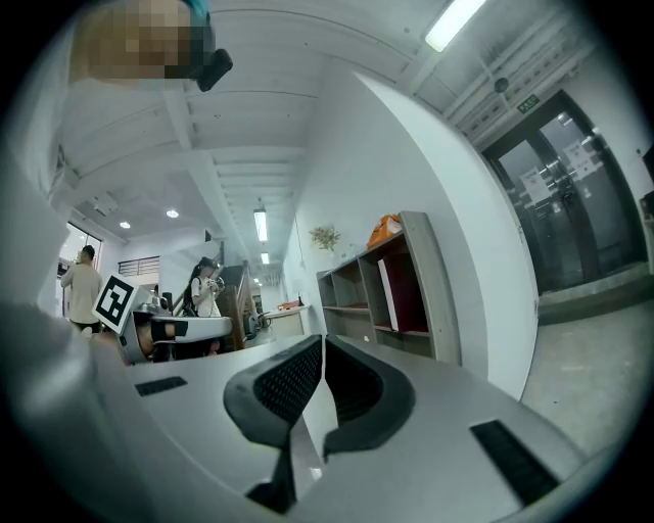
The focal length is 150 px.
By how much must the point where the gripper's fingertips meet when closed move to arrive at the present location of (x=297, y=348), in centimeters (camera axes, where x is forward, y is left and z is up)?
(-1.9, 1.0, -0.2)

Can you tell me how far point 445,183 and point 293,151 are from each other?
173.7cm

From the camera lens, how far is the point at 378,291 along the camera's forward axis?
58.6 cm

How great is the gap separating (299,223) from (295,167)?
2.692ft

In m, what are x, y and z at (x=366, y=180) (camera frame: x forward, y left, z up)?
(0.686, -0.197, 0.387)

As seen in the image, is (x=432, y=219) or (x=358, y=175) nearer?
(x=432, y=219)

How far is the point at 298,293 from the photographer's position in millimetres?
2253

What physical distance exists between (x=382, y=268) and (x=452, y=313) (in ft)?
0.792

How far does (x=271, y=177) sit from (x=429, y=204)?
229.0 cm

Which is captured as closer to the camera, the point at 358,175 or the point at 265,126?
the point at 358,175

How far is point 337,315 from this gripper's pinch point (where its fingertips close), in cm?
109.7

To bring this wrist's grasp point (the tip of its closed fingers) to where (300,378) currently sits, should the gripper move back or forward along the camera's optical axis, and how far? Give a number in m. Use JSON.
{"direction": "back", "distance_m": 0.027}

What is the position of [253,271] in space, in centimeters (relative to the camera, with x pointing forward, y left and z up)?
(412.0, 201.3, -30.7)

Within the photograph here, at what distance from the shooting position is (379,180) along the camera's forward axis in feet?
1.976

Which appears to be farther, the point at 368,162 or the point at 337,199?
the point at 337,199

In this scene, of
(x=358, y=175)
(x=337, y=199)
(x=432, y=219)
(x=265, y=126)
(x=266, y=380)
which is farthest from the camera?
(x=265, y=126)

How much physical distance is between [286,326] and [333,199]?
133.6 cm

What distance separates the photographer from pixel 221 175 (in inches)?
69.81

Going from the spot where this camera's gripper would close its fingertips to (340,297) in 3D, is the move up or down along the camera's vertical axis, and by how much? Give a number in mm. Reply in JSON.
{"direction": "down", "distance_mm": 160}

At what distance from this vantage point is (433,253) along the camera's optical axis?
38.2cm

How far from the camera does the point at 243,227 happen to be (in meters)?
3.297

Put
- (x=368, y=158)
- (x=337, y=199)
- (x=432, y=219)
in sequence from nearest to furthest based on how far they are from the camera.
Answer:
(x=432, y=219) → (x=368, y=158) → (x=337, y=199)

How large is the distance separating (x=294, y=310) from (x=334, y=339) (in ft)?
5.357

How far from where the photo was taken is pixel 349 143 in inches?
29.74

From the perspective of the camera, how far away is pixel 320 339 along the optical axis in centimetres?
10.4

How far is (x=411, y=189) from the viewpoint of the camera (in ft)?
1.524

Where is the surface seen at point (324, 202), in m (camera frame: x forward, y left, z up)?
(1.218, 0.009, 0.470)
